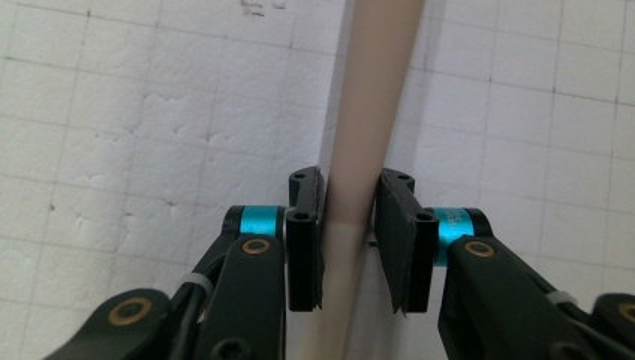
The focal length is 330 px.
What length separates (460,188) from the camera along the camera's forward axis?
11.1 cm

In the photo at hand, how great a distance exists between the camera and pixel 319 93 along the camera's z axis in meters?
0.113

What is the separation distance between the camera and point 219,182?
10.8 cm

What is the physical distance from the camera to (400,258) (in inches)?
2.84

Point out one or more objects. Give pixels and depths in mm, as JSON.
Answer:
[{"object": "handle", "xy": [366, 135], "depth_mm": 86}]

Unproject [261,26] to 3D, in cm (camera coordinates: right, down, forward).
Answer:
(-1.9, -5.4, 11.5)

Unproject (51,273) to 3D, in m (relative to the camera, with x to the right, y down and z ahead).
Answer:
(-0.085, 0.030, 0.103)

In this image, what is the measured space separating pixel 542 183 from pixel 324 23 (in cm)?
9.6

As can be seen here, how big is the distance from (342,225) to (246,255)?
32mm

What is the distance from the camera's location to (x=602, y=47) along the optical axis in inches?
4.66

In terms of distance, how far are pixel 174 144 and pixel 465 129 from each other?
10.0cm

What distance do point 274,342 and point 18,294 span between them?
0.106 metres

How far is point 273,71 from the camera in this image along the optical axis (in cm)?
11.3

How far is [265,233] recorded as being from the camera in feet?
0.237

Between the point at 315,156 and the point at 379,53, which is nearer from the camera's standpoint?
the point at 379,53

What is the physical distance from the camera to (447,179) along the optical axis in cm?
11.1
